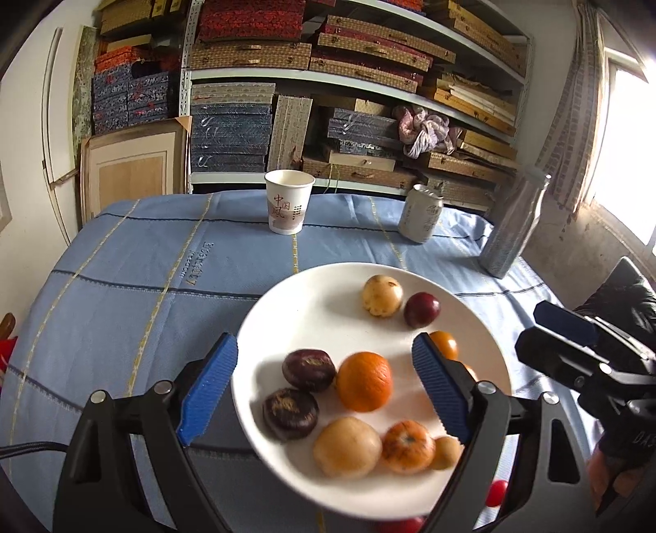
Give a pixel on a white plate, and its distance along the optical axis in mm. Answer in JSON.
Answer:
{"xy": [311, 311], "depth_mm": 250}

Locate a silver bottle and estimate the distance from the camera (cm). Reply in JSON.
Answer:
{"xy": [512, 226], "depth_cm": 33.7}

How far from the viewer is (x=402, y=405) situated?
18.7 cm

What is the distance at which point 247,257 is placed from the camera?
1.053 ft

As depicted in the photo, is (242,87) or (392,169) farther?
(392,169)

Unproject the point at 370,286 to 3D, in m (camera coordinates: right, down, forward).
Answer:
(0.046, 0.016, 0.253)

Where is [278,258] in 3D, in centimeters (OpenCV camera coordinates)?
(-6.1, -1.6, 33.1)

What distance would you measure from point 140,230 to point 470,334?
48.6cm

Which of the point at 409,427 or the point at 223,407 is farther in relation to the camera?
the point at 223,407

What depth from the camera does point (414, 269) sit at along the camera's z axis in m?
0.358

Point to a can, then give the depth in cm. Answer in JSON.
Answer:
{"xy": [421, 213], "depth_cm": 38.7}

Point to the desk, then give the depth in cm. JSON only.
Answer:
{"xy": [122, 287], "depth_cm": 23.5}

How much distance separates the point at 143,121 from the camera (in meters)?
0.848

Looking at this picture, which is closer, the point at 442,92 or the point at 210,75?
the point at 210,75

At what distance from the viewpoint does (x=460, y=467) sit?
41mm

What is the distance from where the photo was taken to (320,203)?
46.4 centimetres

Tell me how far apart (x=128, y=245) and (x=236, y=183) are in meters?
0.960

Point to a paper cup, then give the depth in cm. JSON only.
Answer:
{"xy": [288, 207], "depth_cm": 34.5}

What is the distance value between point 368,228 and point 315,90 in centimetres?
105.0

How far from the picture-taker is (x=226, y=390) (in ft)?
0.595

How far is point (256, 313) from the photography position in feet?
0.680

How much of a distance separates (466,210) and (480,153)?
386 millimetres
